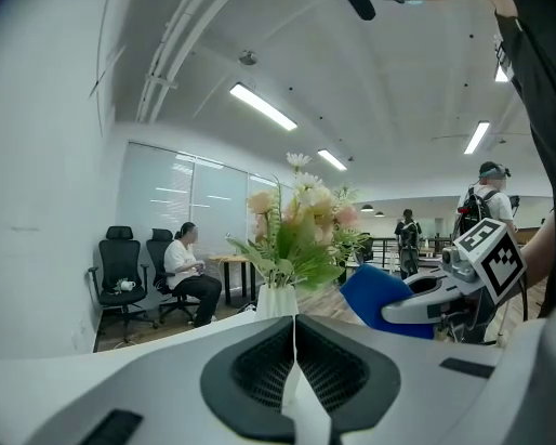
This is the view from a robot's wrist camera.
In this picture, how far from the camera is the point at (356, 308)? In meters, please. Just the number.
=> 0.19
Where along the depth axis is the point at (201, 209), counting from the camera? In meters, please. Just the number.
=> 2.78
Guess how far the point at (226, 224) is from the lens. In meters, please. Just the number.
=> 3.12
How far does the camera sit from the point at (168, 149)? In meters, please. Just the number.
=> 2.35
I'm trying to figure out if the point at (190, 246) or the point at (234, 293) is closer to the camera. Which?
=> point at (190, 246)
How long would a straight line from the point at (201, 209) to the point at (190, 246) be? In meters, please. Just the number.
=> 0.90
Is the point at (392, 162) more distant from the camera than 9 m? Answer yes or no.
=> No.
